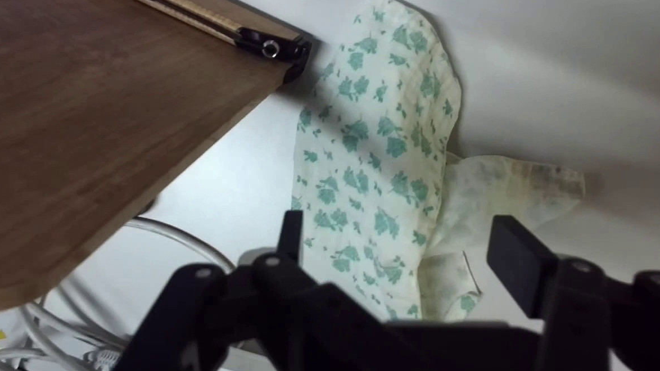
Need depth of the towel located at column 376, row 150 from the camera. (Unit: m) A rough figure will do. 0.32
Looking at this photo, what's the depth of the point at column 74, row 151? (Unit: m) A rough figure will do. 0.16
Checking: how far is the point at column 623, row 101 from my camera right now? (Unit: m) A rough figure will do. 0.31
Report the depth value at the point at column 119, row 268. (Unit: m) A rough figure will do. 0.37
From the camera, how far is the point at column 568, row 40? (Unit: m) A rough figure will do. 0.31
